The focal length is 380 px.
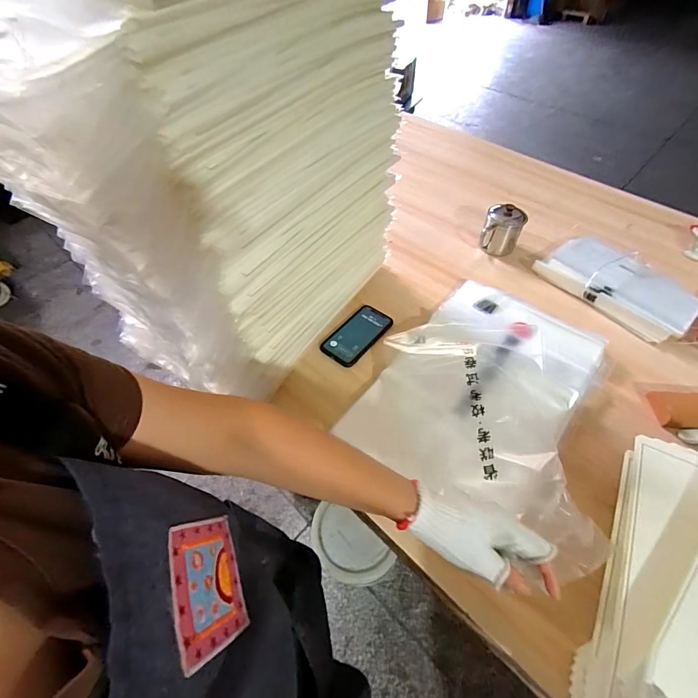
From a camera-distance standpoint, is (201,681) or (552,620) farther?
(552,620)

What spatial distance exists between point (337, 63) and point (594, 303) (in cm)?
68.5

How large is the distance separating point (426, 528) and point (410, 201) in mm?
923

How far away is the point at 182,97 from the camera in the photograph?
0.29m

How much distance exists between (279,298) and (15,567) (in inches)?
16.16

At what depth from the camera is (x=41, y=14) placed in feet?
0.72

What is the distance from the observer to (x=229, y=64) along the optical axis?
299 millimetres

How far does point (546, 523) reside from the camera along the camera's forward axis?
432 millimetres

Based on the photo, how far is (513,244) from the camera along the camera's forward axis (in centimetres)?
91.5

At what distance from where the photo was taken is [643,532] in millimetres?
436

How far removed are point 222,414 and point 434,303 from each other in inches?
22.04

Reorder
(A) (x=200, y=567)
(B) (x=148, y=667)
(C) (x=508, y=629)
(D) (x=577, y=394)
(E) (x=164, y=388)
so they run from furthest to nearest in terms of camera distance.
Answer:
1. (D) (x=577, y=394)
2. (C) (x=508, y=629)
3. (E) (x=164, y=388)
4. (A) (x=200, y=567)
5. (B) (x=148, y=667)

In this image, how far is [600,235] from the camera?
0.91 meters

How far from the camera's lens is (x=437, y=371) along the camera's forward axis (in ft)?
2.08

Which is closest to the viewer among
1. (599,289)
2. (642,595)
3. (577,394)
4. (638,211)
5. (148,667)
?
(148,667)

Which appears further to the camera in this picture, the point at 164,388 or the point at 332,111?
the point at 332,111

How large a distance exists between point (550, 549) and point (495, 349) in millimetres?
378

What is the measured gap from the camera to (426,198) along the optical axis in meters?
1.07

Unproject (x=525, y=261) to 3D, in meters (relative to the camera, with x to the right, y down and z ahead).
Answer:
(0.414, -0.206, 0.872)

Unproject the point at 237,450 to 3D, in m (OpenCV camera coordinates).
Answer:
(-0.110, 0.100, 0.380)

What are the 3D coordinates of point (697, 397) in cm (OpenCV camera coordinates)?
(59.2, 8.2, 63.3)

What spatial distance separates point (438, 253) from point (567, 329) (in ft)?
1.09

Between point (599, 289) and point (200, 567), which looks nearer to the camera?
point (200, 567)
